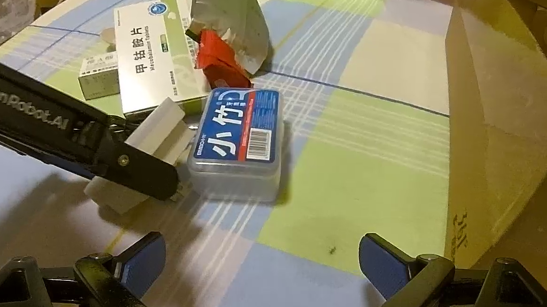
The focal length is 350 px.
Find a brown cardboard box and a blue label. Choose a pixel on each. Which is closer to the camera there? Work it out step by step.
Brown cardboard box: pixel (543, 188), depth: about 9.2 cm
Blue label: pixel (240, 124), depth: about 22.3 cm
Comparison: 9.2 < 22.3
Closer: brown cardboard box
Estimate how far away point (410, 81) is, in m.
0.315
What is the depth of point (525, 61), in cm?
11.8
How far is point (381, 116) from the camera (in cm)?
27.9
